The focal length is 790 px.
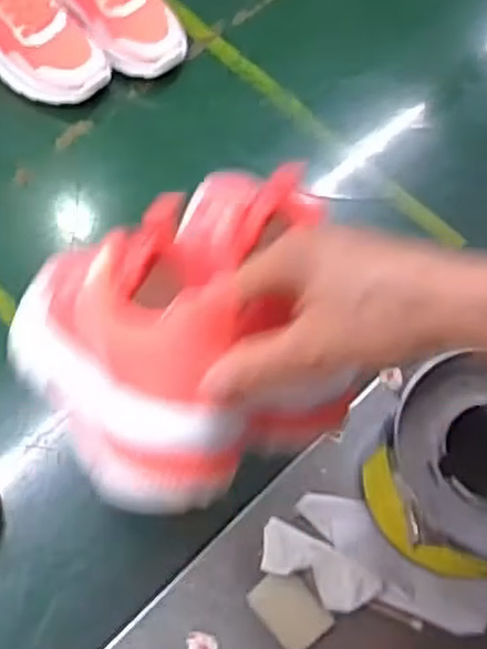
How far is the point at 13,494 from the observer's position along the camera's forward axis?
63.7 centimetres

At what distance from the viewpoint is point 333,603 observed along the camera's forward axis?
1.902 ft

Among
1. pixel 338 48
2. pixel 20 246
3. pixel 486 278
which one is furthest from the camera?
pixel 338 48

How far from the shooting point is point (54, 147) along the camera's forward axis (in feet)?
2.491

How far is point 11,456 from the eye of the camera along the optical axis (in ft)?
2.122

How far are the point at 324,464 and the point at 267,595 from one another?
11.1 centimetres

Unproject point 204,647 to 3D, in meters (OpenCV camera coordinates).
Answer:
(-0.028, 0.228, 0.567)

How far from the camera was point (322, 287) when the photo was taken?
0.329m

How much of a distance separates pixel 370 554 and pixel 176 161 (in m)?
0.397

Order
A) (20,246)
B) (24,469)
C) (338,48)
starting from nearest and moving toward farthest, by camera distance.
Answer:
1. (24,469)
2. (20,246)
3. (338,48)

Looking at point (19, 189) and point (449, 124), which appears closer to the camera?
point (19, 189)

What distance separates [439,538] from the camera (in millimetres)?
509

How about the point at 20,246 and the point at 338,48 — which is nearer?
the point at 20,246

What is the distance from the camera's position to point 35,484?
2.092ft

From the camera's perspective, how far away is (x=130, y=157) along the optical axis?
0.762 metres

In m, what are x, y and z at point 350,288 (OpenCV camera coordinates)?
(0.043, -0.015, 0.323)

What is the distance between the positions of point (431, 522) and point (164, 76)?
512 mm

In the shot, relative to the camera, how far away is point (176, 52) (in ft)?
2.576

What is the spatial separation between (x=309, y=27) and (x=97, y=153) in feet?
0.969

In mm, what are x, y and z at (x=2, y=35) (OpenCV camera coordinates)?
(-234, -281, 748)

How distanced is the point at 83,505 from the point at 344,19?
0.601 m

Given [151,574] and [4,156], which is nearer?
[151,574]

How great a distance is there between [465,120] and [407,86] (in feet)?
0.256
